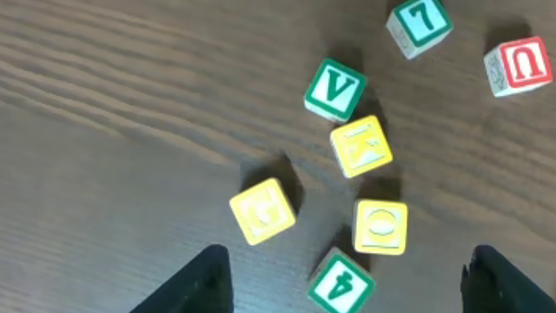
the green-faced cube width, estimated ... 34 mm
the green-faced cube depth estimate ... 295 mm
